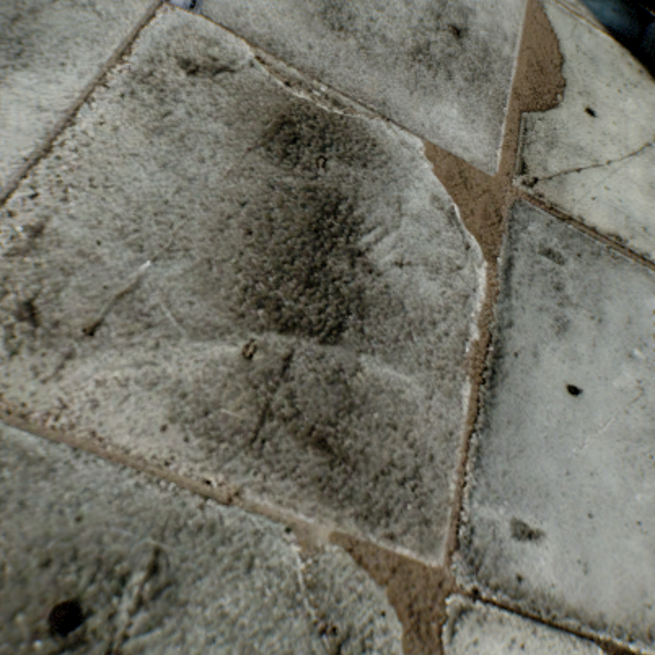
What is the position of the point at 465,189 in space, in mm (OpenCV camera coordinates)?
(714, -717, 2661)

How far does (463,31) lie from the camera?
3152mm

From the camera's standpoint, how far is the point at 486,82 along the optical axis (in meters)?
3.05

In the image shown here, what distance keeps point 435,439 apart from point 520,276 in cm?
101

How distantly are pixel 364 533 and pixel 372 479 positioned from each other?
18 cm

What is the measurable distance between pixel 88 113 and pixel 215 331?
40.1 inches

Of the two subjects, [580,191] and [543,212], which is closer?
[543,212]

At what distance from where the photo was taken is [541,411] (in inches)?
92.4

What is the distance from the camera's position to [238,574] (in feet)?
5.51

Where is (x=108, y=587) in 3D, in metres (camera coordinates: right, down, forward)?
(-0.63, 0.74, 1.54)

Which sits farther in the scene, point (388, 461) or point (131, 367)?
point (388, 461)

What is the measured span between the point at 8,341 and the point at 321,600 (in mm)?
1301

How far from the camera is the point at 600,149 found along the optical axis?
325cm

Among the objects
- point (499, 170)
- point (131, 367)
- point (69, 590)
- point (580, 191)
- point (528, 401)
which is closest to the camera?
point (69, 590)

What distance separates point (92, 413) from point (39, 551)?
1.32ft

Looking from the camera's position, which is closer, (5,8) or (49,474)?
(49,474)

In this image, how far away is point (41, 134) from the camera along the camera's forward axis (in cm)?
192

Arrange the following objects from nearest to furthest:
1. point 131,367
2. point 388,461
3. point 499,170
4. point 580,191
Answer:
1. point 131,367
2. point 388,461
3. point 499,170
4. point 580,191

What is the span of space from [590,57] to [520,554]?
3.39 meters

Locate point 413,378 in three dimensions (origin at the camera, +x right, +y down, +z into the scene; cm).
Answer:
(35, 21, 216)

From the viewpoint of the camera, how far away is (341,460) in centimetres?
193

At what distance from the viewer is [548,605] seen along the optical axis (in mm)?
2037

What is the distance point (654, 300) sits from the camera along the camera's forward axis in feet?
9.56
